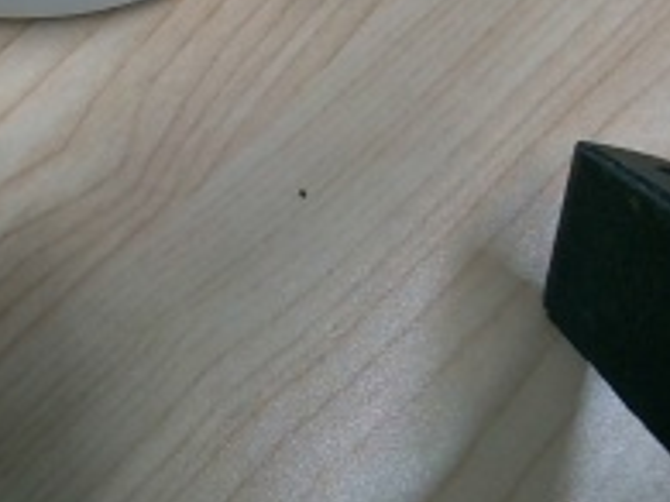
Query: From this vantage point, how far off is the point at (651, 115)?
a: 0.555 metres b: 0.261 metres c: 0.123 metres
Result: c: 0.123 metres
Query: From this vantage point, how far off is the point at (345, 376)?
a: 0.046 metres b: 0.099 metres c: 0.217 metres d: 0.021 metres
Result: b: 0.099 metres
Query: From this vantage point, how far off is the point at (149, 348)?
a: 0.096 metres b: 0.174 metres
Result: a: 0.096 metres
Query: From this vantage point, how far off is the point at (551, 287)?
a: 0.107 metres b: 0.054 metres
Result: a: 0.107 metres
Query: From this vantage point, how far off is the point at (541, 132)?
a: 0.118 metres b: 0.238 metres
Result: a: 0.118 metres
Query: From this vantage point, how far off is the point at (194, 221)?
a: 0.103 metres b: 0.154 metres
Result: a: 0.103 metres
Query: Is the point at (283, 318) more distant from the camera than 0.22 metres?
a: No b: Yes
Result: a: No
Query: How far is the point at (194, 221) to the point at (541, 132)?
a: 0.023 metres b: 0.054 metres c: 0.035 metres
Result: b: 0.054 metres
